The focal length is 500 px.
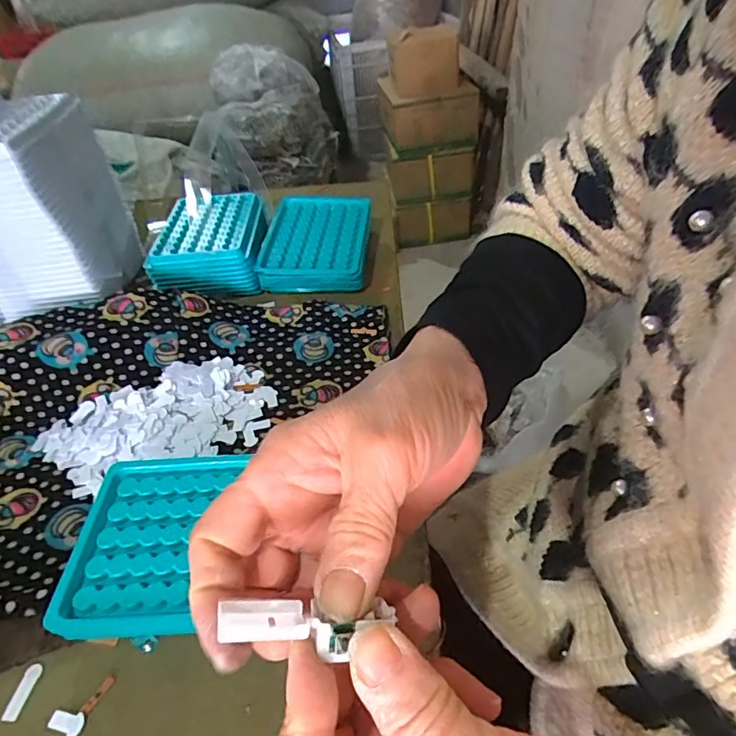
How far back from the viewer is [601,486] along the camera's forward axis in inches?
9.19

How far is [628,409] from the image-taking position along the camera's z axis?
0.733 ft

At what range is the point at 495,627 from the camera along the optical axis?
0.294 m

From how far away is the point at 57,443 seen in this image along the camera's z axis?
13.50 inches

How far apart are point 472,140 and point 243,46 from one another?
0.837 m

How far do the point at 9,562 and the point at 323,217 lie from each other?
0.390 metres

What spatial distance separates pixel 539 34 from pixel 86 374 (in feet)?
4.683

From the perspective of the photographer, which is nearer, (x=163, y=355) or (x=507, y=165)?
(x=163, y=355)

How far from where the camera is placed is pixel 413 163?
1.763 meters

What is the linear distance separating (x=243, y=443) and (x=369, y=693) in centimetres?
21.1

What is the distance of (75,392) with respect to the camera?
0.368 meters

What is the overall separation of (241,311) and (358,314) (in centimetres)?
10.2

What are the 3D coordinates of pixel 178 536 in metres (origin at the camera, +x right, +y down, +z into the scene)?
(-0.101, 0.090, 0.267)

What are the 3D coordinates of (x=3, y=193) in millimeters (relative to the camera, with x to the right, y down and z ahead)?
(-265, -127, 365)

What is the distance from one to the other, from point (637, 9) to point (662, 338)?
1.140 metres

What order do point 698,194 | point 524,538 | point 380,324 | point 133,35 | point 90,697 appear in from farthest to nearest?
point 133,35, point 380,324, point 524,538, point 90,697, point 698,194

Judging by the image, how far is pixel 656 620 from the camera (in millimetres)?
174

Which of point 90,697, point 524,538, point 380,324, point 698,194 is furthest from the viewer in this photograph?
point 380,324

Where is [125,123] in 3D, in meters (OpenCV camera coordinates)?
(-1.019, -1.026, 2.104)

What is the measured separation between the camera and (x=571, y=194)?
0.296m

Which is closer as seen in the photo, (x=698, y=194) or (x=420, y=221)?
(x=698, y=194)

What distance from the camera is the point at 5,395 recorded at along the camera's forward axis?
362mm

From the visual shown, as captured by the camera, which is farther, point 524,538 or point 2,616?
point 524,538
